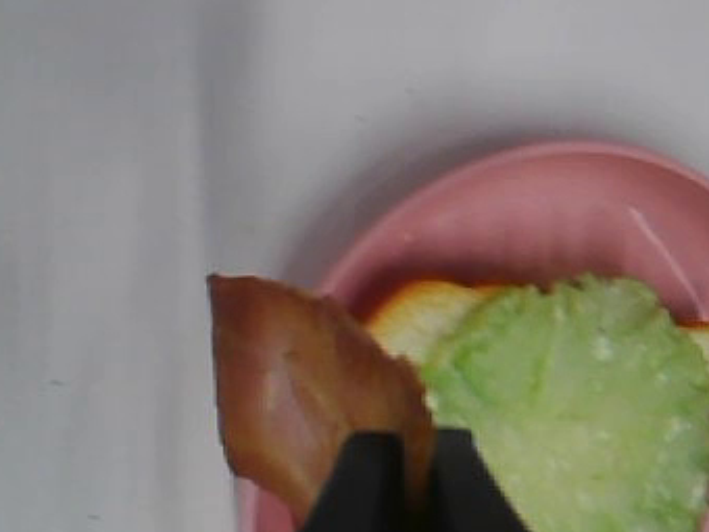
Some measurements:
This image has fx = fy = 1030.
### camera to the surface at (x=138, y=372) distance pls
Close to 11.6 inches.

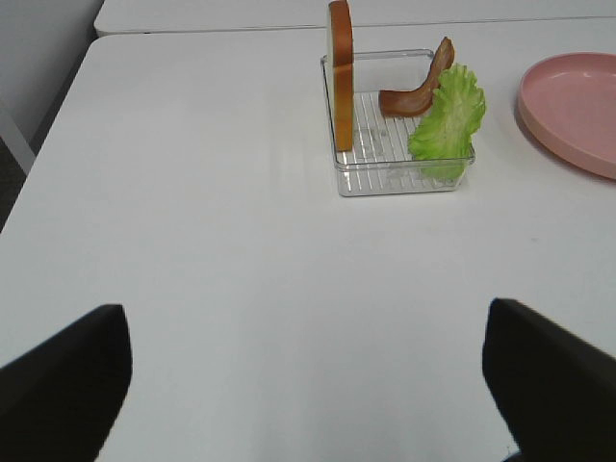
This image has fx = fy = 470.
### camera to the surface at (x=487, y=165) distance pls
Close to 20.1 inches.

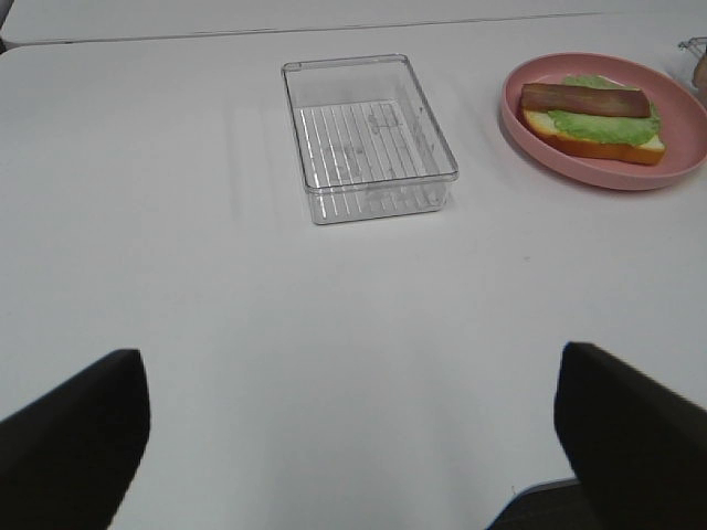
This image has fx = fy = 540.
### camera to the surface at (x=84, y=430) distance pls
Close to 3.7 inches.

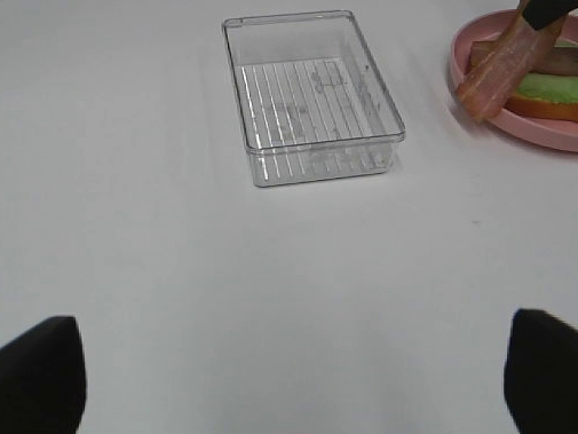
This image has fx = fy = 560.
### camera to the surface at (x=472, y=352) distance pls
Close to 15.5 inches.

